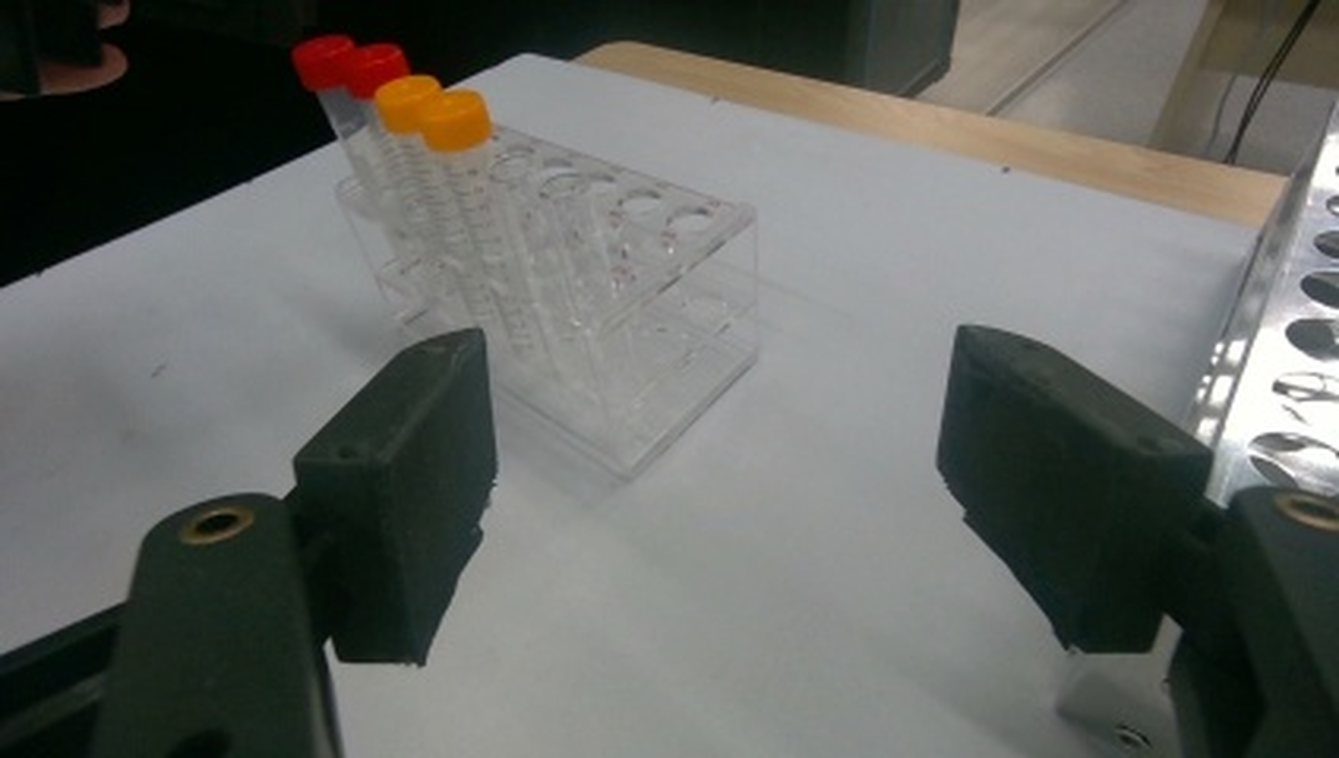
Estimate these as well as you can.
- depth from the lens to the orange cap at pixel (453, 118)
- About 0.199 m from the camera.
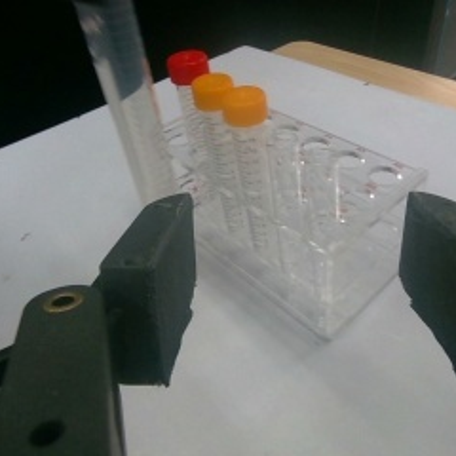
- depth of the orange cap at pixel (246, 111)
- About 0.183 m from the camera.
